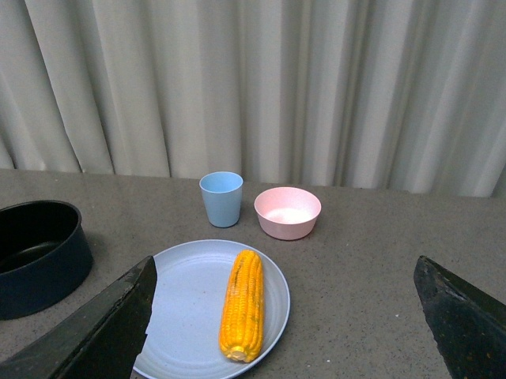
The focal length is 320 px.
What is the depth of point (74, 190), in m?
0.699
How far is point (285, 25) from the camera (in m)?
0.564
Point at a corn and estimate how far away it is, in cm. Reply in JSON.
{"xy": [243, 305], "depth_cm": 36.7}
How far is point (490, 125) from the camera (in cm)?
61.4
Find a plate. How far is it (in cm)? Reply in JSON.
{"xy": [186, 293], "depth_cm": 43.6}
